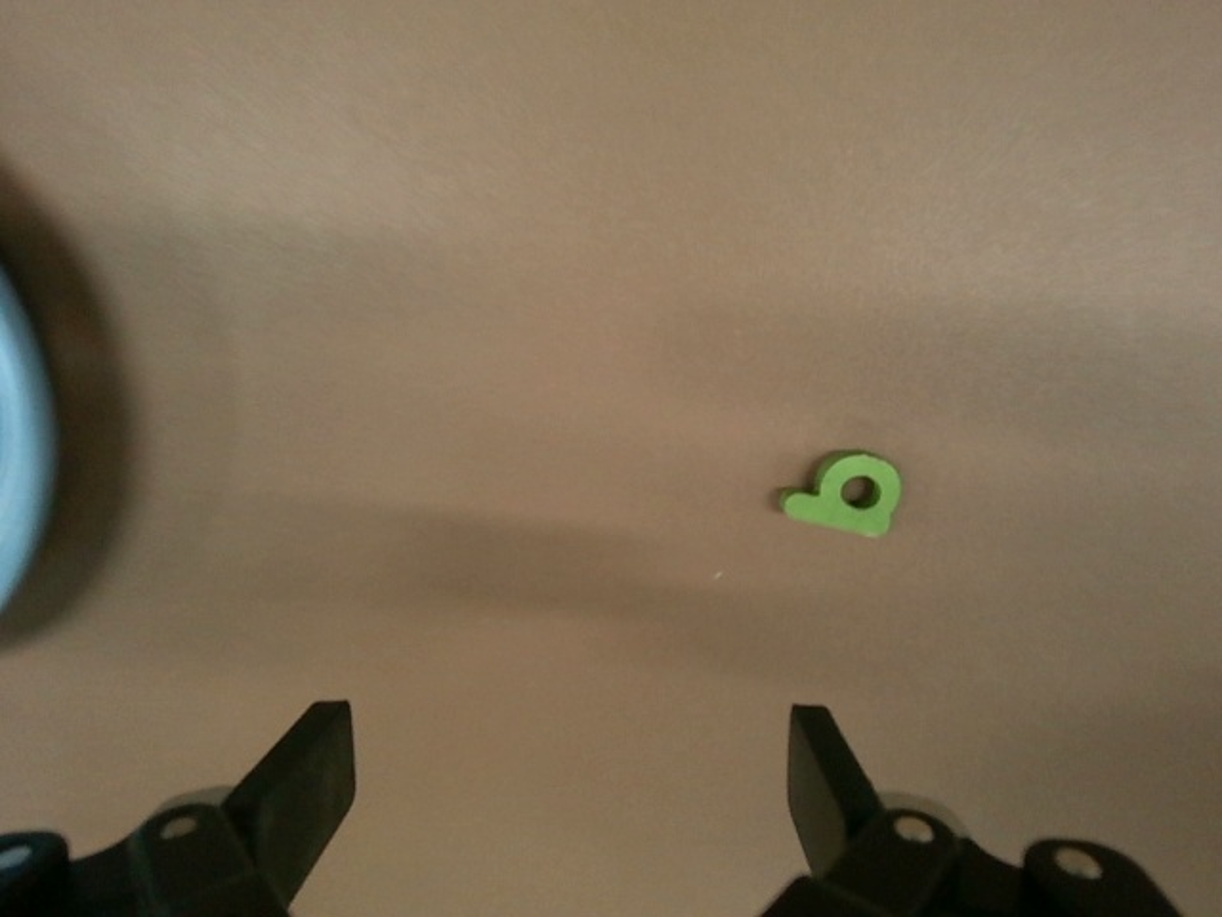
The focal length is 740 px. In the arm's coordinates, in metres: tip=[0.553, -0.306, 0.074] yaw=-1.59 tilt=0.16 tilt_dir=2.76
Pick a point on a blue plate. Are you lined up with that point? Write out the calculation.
Blue plate: pixel (27, 409)
Spot straight below the gripper: (598, 600)
Error right in the picture: about -0.158 m
Error up in the picture: about 0.068 m
Picture right, in the arm's axes = (cos(yaw), sin(yaw)) = (cos(-1.59), sin(-1.59)) = (-0.019, -1.000)
Picture up, in the arm's axes = (-sin(yaw), cos(yaw)) = (1.000, -0.019)
Move = error right * picture right + error up * picture up = -0.158 * (-0.019, -1.000) + 0.068 * (1.000, -0.019) = (0.071, 0.157) m
New position = tip + move = (0.553, -0.306) + (0.071, 0.157) = (0.624, -0.149) m
Distance to move = sqrt(0.071^2 + 0.157^2) = 0.172 m
Lined up (within 0.02 m)? 0.172 >= 0.02, so no
